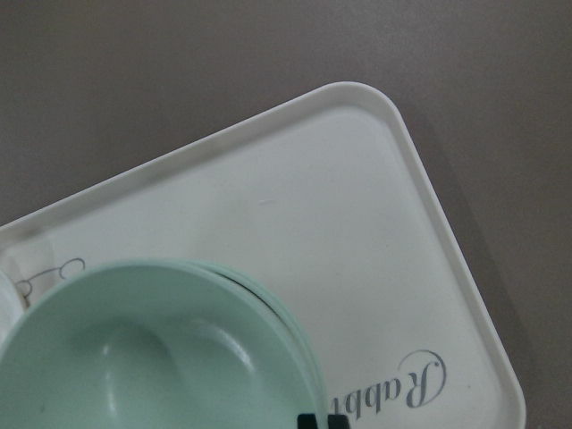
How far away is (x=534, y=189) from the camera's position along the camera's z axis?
0.225 m

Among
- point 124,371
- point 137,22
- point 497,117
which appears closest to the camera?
point 124,371

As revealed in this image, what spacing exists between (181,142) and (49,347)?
0.453 feet

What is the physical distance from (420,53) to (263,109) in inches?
3.93

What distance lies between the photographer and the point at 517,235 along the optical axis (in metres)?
0.224

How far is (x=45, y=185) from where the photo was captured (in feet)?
0.926

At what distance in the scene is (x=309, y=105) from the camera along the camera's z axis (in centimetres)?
24.8

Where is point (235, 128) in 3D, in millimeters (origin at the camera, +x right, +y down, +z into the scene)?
(-31, -52, 252)

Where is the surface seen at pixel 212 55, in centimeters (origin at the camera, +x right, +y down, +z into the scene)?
(-4.9, -10.3, 27.0)

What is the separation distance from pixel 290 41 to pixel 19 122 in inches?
7.88

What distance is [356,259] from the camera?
0.237 m

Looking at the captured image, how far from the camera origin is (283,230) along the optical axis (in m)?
0.247

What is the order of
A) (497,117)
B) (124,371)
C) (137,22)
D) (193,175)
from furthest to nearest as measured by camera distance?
(137,22)
(193,175)
(497,117)
(124,371)

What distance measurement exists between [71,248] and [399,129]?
0.220 metres

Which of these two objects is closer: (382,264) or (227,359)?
(227,359)

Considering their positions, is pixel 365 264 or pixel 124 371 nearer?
pixel 124 371

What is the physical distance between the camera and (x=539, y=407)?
0.212 meters

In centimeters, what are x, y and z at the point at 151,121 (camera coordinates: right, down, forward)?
(-9.0, -6.1, 27.3)

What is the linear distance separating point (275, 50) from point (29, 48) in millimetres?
184

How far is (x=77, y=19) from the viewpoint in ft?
0.963

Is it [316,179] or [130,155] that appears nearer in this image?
[316,179]

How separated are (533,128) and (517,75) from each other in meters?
0.032

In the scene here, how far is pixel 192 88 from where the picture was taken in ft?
0.886
